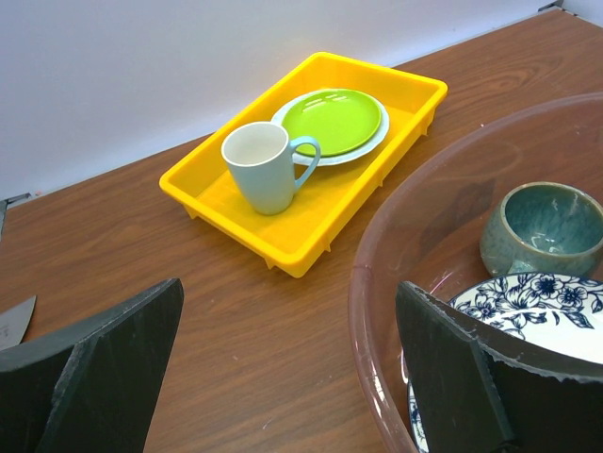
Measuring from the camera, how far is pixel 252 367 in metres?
0.387

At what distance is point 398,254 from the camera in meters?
0.322

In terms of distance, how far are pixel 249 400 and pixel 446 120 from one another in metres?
0.490

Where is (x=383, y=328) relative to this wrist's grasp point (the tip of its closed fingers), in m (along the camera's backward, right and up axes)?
(-0.167, 0.074, -0.061)

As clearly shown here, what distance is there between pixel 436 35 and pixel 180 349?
2.366ft

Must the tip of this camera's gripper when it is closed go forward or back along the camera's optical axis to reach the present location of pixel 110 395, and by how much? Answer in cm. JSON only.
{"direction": "back", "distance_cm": 5.4}

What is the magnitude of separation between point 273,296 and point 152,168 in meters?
0.335

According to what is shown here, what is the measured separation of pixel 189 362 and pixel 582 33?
857 mm

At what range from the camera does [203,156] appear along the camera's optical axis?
52.9 cm

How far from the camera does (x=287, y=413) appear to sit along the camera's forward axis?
35.5 centimetres

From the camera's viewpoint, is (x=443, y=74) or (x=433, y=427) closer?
(x=433, y=427)

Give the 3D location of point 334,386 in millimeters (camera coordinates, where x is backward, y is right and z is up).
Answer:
(-364, 27, -156)

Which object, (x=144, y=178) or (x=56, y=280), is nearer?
(x=56, y=280)

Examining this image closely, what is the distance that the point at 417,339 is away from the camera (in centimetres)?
11.9

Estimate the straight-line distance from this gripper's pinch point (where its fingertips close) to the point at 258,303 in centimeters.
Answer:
29.4

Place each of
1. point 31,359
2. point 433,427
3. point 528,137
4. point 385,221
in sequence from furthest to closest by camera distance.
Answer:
point 528,137 → point 385,221 → point 433,427 → point 31,359

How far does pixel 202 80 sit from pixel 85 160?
246 millimetres

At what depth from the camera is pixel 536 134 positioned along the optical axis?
1.123 feet

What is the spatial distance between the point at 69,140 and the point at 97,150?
44mm

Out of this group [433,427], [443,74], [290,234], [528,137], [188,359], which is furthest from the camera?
[443,74]

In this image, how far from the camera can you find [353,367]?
0.372 m

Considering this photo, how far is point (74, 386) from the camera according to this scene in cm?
7.9

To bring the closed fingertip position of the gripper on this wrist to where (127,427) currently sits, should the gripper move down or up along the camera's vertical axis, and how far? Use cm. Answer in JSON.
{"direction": "down", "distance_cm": 3.2}

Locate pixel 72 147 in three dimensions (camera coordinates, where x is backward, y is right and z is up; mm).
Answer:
(-606, -393, 136)

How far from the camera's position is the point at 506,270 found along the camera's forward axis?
13.92 inches

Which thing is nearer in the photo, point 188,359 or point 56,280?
point 188,359

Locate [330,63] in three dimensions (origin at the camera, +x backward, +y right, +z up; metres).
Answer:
(-0.628, 0.039, 0.285)
